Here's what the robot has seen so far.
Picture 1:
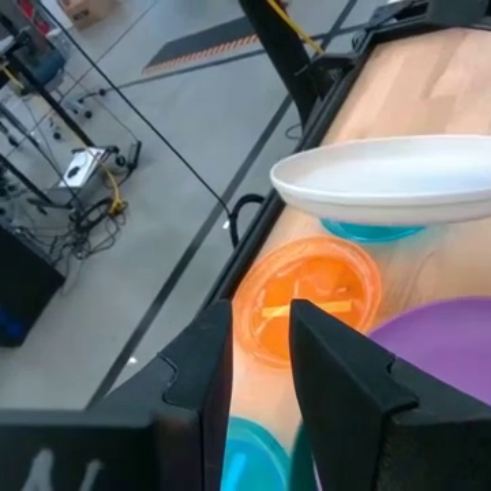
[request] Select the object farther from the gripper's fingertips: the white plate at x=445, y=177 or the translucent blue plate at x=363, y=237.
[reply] translucent blue plate
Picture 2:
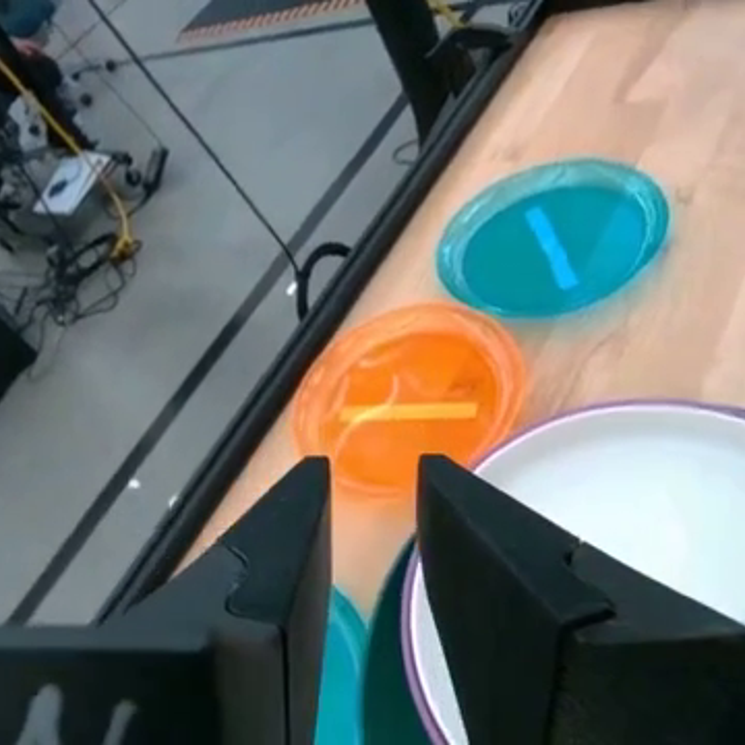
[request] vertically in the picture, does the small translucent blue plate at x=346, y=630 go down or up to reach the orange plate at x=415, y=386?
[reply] up
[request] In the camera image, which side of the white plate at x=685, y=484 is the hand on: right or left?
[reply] left
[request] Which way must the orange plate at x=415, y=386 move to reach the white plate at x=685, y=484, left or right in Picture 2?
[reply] right
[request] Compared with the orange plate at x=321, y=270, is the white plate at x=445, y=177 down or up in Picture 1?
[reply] up
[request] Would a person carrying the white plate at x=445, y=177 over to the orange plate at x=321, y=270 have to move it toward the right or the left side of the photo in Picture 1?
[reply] left
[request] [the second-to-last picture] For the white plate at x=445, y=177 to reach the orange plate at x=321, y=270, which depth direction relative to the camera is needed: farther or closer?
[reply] farther
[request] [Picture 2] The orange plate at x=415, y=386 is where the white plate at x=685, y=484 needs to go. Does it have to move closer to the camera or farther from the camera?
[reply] farther
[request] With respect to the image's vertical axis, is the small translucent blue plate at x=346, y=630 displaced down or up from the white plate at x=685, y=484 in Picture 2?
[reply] down
